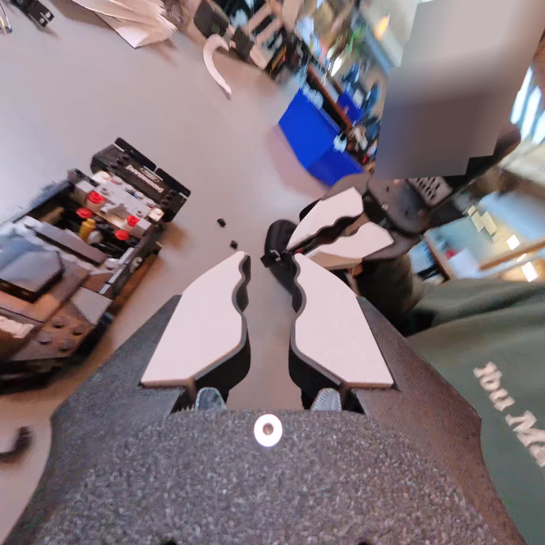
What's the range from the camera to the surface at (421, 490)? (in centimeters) 4.1 centimeters
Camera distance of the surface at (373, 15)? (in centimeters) 434.8 centimeters
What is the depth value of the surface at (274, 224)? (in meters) 0.329 meters
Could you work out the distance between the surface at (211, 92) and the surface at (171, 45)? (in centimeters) 9.1 centimeters
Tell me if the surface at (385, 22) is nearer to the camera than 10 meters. yep
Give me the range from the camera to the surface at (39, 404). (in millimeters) 108 millimeters
